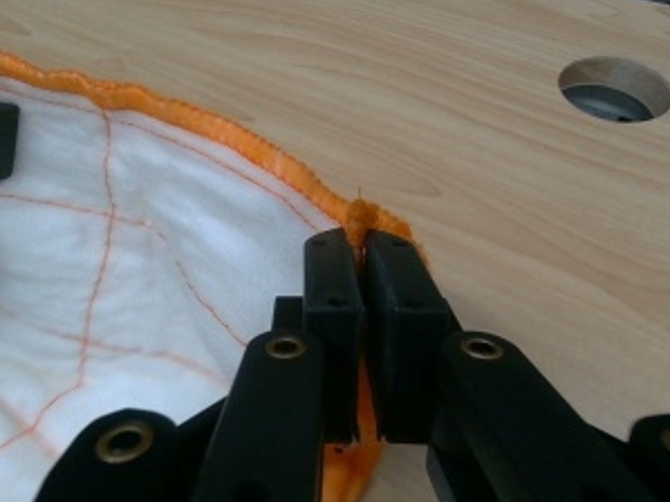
- Need depth of the spot at (395, 424) from the camera. In millimetres, please. A rough figure will do. Tell me briefly.
- Looks like 79 millimeters.
- Need depth of the spot at (86, 115) from the camera. In millimetres, please. A rough figure will do. Tell me briefly.
- Looks like 136 millimeters.
- Need depth of the spot at (308, 485) from the camera. In millimetres, please. A rough figure will do. Tell me briefly.
- Looks like 49 millimeters.
- Need depth of the spot at (99, 276) from the camera. In millimetres, please. A rough figure will do. Tell me briefly.
- Looks like 161 millimeters.
- Need depth of the spot at (650, 97) from the camera. In millimetres, please. A rough figure will do. Tell me briefly.
- Looks like 250 millimeters.
- Need depth of the spot at (507, 151) from the camera. In millimetres, please. A rough figure will do. Tell me briefly.
- Looks like 219 millimeters.
